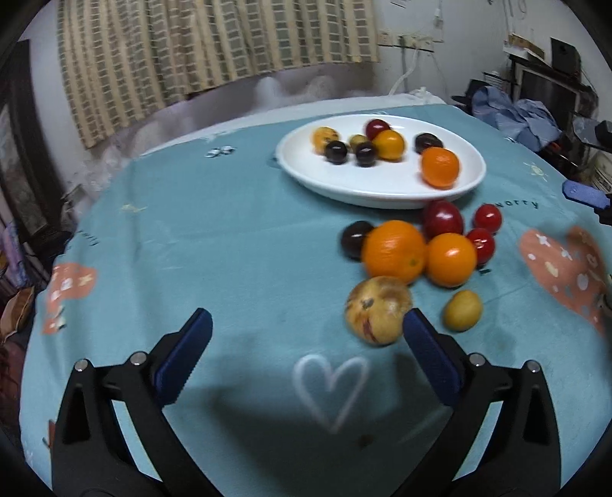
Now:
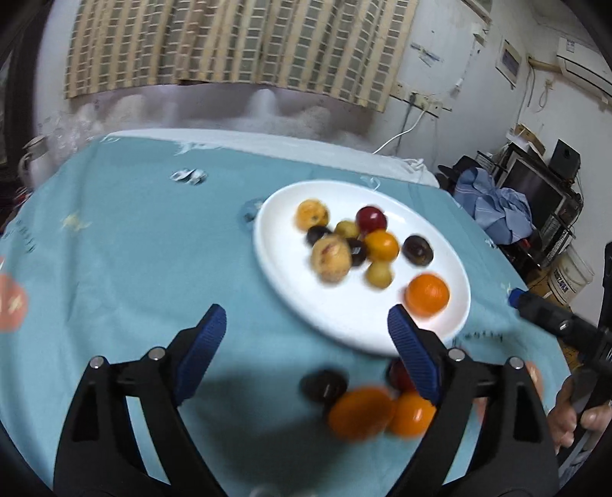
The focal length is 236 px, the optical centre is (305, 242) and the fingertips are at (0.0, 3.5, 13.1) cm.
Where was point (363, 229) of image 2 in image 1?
[371, 137]
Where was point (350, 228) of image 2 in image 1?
[359, 138]
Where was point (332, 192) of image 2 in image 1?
[340, 122]
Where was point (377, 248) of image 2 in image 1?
[385, 143]
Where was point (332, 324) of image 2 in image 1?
[356, 192]
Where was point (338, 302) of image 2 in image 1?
[357, 177]
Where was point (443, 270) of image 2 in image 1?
[452, 148]
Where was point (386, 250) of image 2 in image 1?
[394, 143]
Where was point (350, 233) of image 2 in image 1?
[359, 141]
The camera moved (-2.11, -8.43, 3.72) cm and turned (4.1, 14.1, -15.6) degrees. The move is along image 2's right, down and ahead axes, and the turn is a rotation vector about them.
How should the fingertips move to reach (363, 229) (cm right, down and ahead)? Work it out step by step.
Same point in image 1: (371, 137)
Lens distortion: too large to triangulate
Estimated depth ≈ 27.9 cm
Right of the camera ≈ 7.0 cm
Down from the camera ≈ -1.6 cm
Offset = (right, down, depth) - fingertips = (7.0, -1.6, 27.9) - (0.0, 3.5, 13.1) = (7.0, -5.1, 14.8) cm
Between the fingers? no
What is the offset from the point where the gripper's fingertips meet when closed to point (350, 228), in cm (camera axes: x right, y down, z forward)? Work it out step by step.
Same point in image 1: (359, 138)
Lens distortion: too large to triangulate
Estimated depth ≈ 26.2 cm
Right of the camera = (x - centre x) × depth / focal length = (350 - 305) × 26.2 / 236 = 5.0 cm
Down from the camera = (y - centre y) × depth / focal length = (228 - 242) × 26.2 / 236 = -1.6 cm
Offset = (right, down, depth) - fingertips = (5.0, -1.6, 26.2) - (0.0, 3.5, 13.1) = (5.0, -5.1, 13.1) cm
Between the fingers? no
